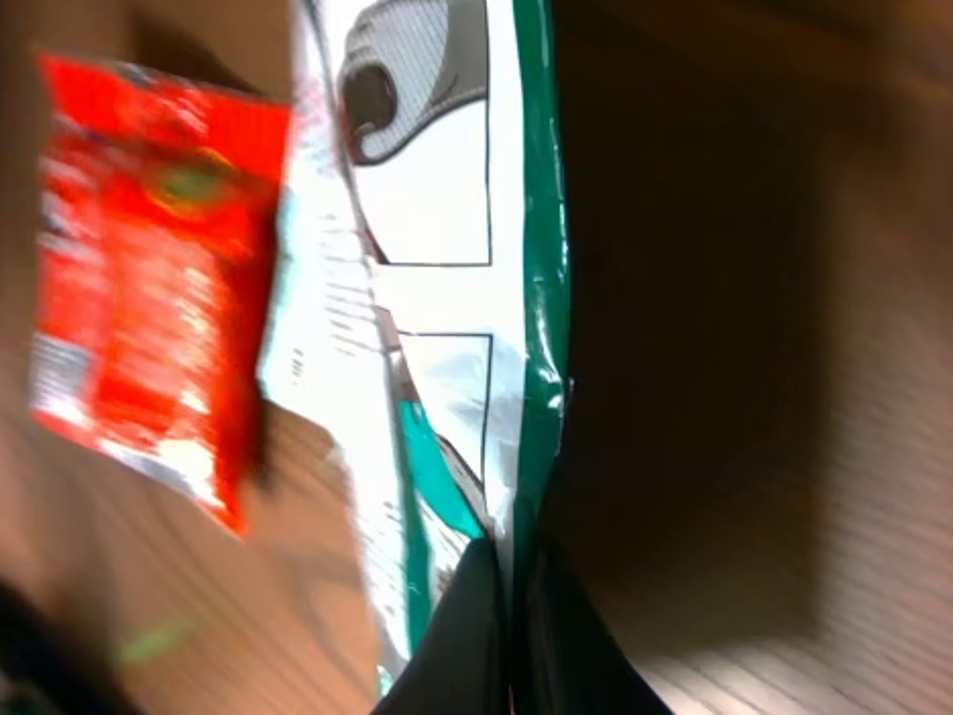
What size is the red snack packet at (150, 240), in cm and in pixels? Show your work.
Physical span ≈ 14.6 cm
Opposite edges: (128, 464), (167, 77)
Span in the image = √((167 − 128)² + (464 − 77)²) = 389 px
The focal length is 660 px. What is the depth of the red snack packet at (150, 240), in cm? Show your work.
Depth = focal length × physical span / span in the image = 660 × 14.6 / 389 = 24.8 cm
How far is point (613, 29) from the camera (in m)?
0.169
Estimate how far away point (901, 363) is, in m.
0.147
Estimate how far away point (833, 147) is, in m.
0.148
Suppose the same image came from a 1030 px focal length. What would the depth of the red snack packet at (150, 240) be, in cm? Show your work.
Depth = focal length × physical span / span in the image = 1030 × 14.6 / 389 = 38.7 cm
